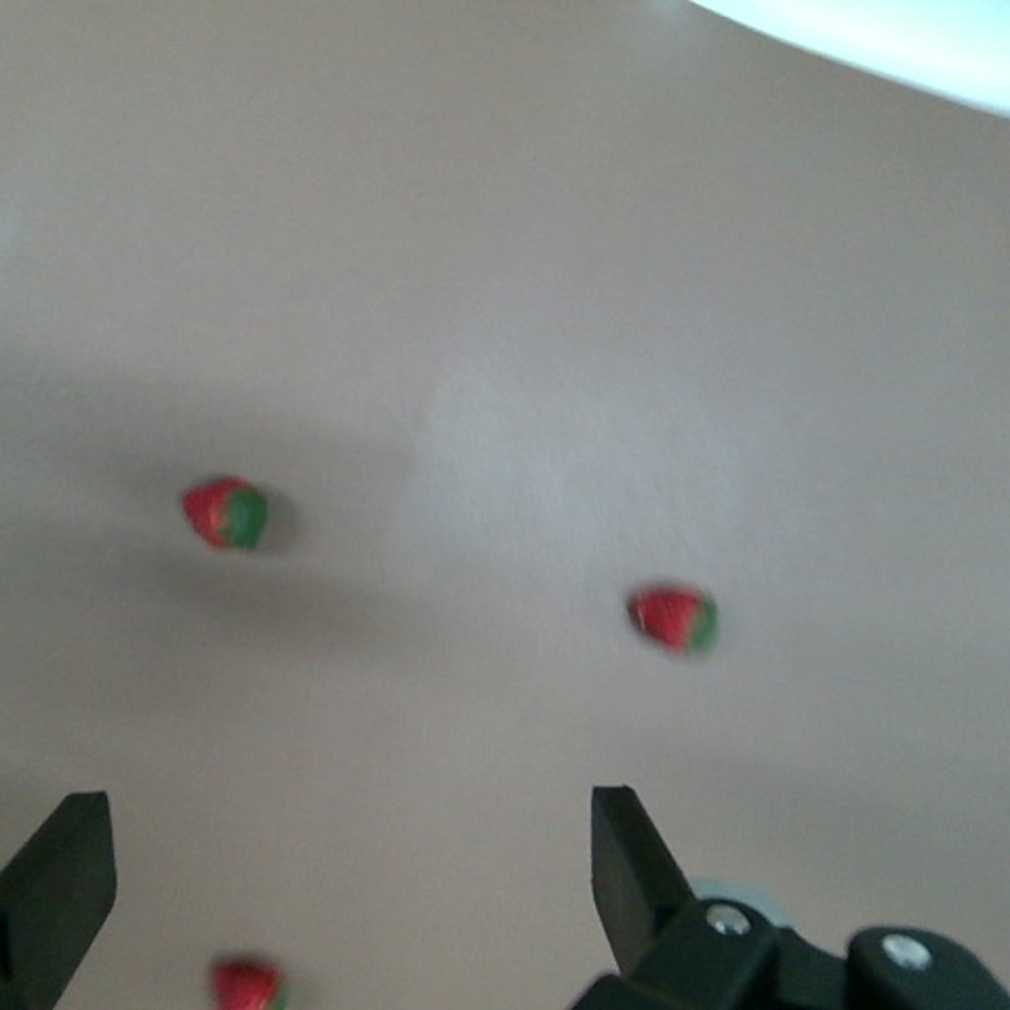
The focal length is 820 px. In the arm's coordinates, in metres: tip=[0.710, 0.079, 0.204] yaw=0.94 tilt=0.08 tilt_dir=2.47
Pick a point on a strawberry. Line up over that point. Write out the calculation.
Strawberry: pixel (676, 615)
Spot straight below the gripper: (378, 622)
Gap right in the image ≈ 0.132 m
Gap up in the image ≈ 0.002 m
Image right, in the arm's axes = (cos(yaw), sin(yaw)) = (cos(0.94), sin(0.94)) = (0.590, 0.808)
Image up, in the arm's axes = (-sin(yaw), cos(yaw)) = (-0.808, 0.590)
Move = gap right * image right + gap up * image up = 0.132 * (0.590, 0.808) + 0.002 * (-0.808, 0.590) = (0.076, 0.108) m
Target = tip + move = (0.710, 0.079) + (0.076, 0.108) = (0.786, 0.187) m
Distance to move = sqrt(0.076^2 + 0.108^2) = 0.132 m
Lined up already (within 0.02 m)? 0.132 >= 0.02, so no
